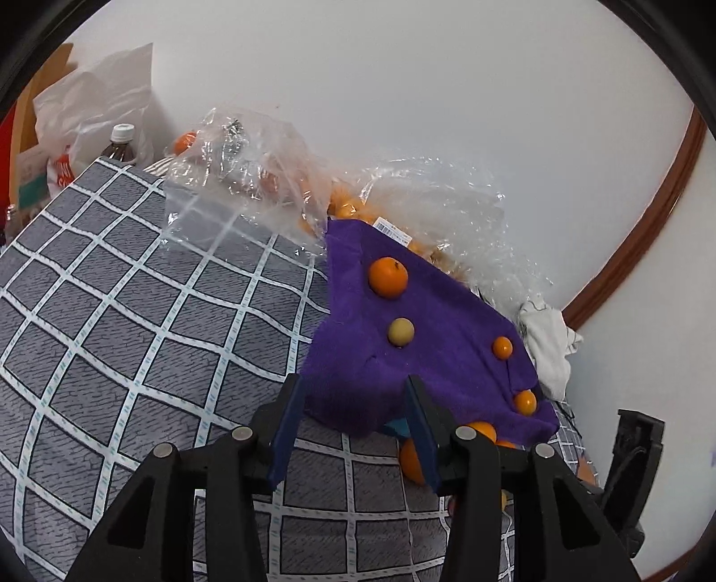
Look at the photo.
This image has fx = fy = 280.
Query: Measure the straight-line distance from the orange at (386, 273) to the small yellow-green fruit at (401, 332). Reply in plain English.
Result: Between the orange at (386, 273) and the small yellow-green fruit at (401, 332), the distance is 0.066 meters.
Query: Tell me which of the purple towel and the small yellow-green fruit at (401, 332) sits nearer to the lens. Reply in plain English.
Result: Between the purple towel and the small yellow-green fruit at (401, 332), the one that comes first in depth is the purple towel.
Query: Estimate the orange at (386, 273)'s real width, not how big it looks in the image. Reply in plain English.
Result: The orange at (386, 273) is roughly 0.043 meters across.
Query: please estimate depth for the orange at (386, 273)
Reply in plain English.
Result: Looking through the camera, the orange at (386, 273) is about 0.272 meters away.
